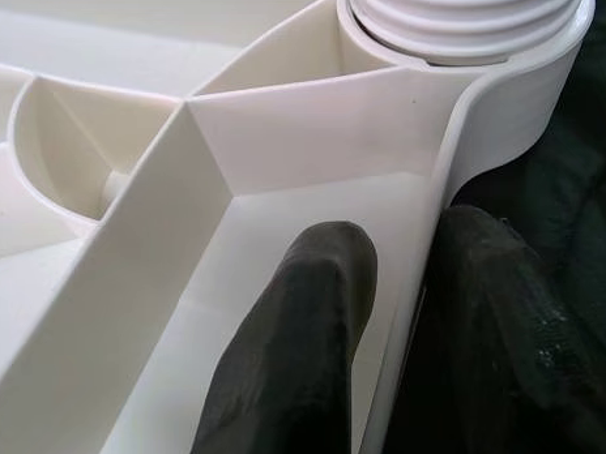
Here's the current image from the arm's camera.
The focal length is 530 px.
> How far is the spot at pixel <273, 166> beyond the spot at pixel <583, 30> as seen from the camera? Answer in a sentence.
Relative to the spot at pixel <583, 30>, the spot at pixel <273, 166> is further back by 1.6 in.
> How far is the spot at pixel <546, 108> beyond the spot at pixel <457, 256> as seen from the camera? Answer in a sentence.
Relative to the spot at pixel <457, 256>, the spot at pixel <546, 108> is further back by 1.0 in.
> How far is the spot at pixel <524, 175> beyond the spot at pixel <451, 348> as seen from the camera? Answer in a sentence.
Relative to the spot at pixel <451, 348>, the spot at pixel <524, 175> is further back by 1.5 in.
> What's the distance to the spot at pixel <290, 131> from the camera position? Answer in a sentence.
The picture puts the spot at pixel <290, 131> at a depth of 5.0 in.
